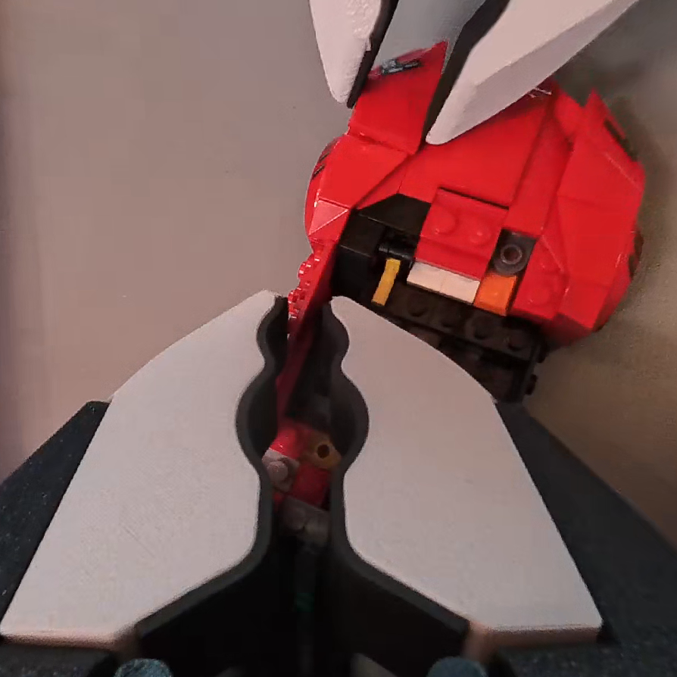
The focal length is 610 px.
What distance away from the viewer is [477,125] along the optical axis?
0.138 metres

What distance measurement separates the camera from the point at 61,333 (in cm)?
16.7

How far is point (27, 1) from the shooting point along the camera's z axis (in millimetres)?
188

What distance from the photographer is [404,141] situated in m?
0.136

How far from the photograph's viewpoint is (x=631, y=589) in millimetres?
69

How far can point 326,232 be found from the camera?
0.136 metres

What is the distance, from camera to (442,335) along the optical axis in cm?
14.5

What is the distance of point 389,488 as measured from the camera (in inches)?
3.20

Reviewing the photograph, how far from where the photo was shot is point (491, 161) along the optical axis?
136 mm
